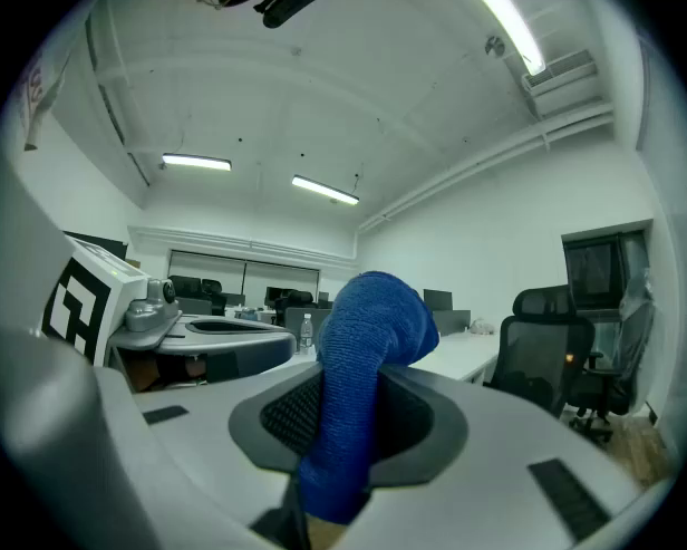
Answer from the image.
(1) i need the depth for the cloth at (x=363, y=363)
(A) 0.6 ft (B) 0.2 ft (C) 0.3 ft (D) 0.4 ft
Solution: (C) 0.3 ft
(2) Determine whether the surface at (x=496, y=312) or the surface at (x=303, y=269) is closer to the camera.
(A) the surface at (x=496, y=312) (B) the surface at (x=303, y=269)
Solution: (A) the surface at (x=496, y=312)
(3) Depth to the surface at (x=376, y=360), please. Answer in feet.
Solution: 0.3 ft
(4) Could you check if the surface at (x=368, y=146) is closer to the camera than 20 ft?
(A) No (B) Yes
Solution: (B) Yes
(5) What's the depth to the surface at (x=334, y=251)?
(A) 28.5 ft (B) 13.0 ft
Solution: (B) 13.0 ft
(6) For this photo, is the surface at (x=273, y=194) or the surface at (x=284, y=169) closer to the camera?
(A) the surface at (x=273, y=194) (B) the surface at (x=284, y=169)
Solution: (B) the surface at (x=284, y=169)
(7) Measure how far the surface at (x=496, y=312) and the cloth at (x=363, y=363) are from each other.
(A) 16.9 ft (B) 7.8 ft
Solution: (B) 7.8 ft
